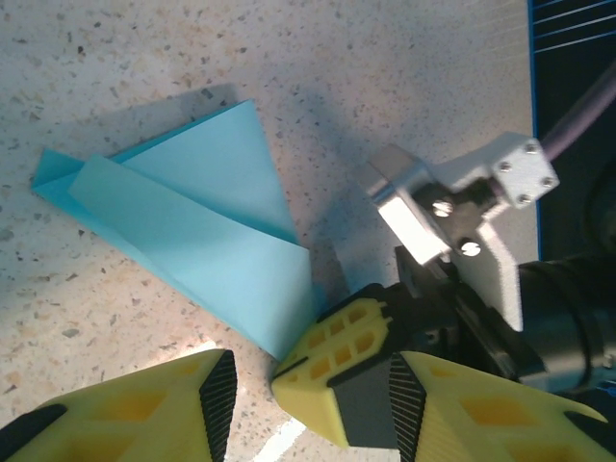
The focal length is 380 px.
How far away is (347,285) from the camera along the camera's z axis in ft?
0.723

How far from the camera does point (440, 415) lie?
0.062 meters

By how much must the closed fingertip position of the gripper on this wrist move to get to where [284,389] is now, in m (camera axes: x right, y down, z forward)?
(-0.012, 0.038, 0.077)

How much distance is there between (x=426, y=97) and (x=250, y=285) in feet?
0.680

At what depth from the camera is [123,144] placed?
0.126 m

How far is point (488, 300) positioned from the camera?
154 mm

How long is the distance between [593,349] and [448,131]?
206 mm

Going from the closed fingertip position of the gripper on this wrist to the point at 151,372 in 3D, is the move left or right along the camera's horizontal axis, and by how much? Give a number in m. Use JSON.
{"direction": "left", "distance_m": 0.033}

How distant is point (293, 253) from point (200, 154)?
61mm

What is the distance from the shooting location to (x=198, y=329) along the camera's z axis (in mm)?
150

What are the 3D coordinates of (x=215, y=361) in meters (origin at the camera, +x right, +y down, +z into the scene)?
(-0.020, 0.029, 0.081)

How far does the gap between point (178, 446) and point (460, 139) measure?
13.02 inches

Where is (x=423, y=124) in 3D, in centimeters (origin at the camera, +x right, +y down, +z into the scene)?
(8.7, -7.9, 27.9)

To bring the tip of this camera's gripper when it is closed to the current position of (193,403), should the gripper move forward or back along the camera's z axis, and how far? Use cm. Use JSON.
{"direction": "back", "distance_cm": 2.5}

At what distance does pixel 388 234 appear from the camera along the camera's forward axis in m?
0.250

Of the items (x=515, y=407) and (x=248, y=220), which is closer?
(x=515, y=407)

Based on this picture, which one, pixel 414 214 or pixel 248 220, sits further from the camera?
pixel 248 220

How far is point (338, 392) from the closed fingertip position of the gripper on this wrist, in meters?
0.066

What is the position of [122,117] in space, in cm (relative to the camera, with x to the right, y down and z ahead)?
(-6.3, -3.8, 12.6)

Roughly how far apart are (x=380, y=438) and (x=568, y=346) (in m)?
0.087

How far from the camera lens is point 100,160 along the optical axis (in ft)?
0.377

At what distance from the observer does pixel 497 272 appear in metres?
0.140

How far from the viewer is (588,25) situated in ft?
1.549

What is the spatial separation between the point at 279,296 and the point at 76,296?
0.268 ft

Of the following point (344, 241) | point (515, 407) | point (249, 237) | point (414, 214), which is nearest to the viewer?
point (515, 407)

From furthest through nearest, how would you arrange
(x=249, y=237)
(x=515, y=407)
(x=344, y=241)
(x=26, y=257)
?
(x=344, y=241), (x=249, y=237), (x=26, y=257), (x=515, y=407)

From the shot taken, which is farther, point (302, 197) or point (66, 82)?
point (302, 197)
